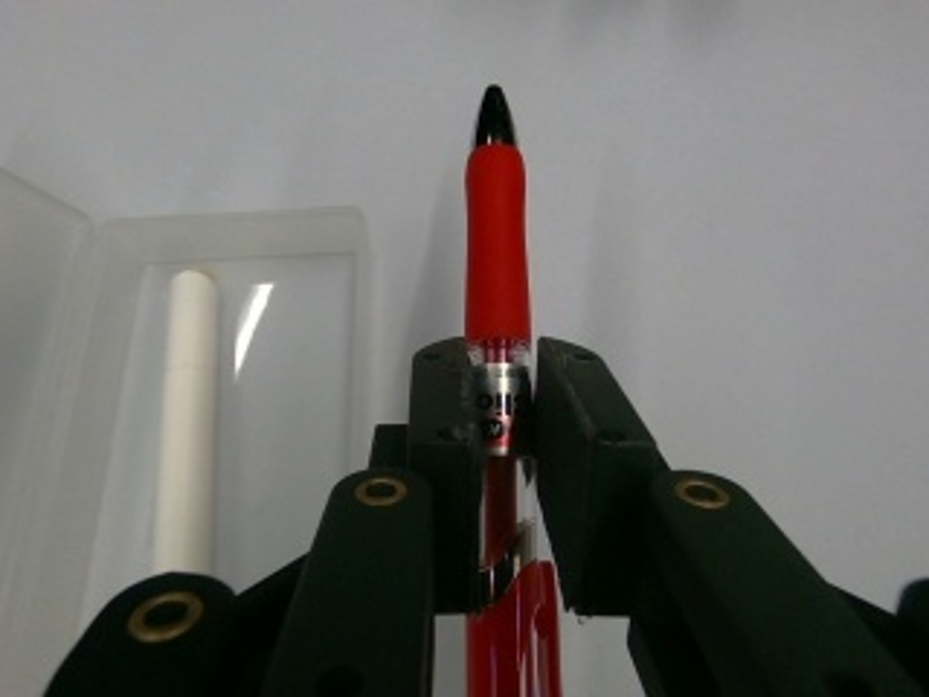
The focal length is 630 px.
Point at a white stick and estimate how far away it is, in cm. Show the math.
Pixel: (187, 405)
Edge pixels: (164, 420), (213, 423)
Size in pixels = sqrt((213 - 164)**2 + (423 - 420)**2) = 49 px
Actual size ~ 1.2 cm
Depth = focal length * actual size / size in pixels = 630 * 1.2 / 49 = 15.4 cm
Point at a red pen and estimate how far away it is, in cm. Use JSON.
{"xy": [512, 628], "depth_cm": 8.0}
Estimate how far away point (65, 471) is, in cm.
16.3
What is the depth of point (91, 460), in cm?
16.4
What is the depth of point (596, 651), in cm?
13.5
